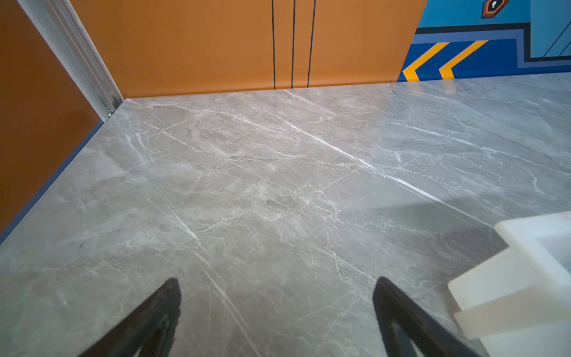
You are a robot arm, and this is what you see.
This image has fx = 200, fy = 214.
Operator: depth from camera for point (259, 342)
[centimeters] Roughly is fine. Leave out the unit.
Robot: 14
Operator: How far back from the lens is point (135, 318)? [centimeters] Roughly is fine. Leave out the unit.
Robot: 7
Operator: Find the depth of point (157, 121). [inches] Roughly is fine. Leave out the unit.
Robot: 13
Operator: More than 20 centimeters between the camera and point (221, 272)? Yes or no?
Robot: No
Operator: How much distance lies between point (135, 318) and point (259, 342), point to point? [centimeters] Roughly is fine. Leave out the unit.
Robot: 10
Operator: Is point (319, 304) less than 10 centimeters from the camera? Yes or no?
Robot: No
